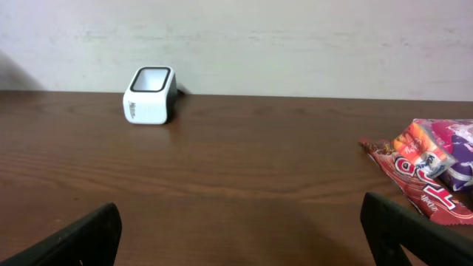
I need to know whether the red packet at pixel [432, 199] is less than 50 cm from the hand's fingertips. Yes
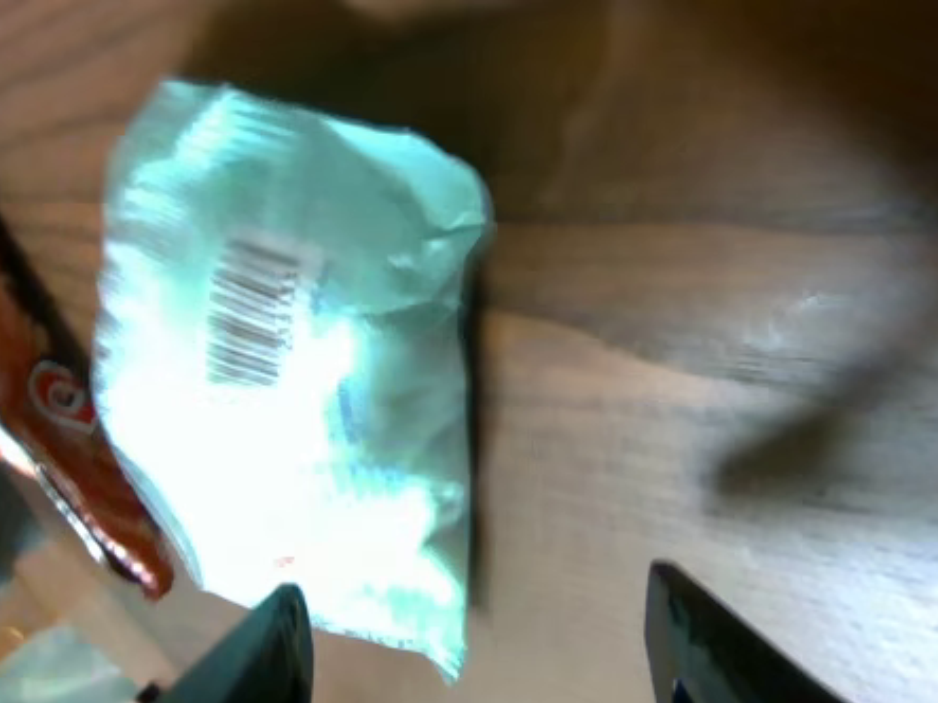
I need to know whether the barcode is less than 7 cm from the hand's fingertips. Yes
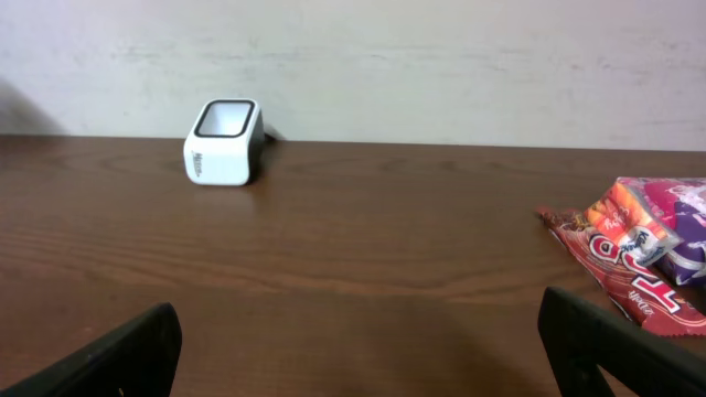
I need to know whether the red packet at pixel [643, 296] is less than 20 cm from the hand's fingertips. No
